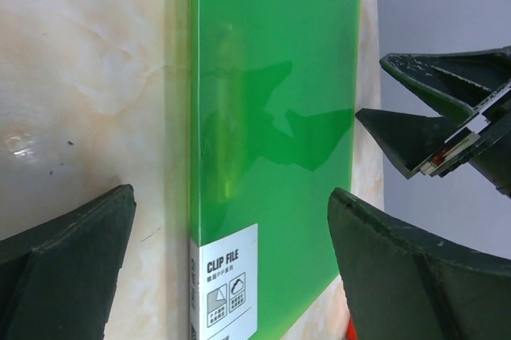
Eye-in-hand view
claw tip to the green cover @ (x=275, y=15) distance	0.145 metres
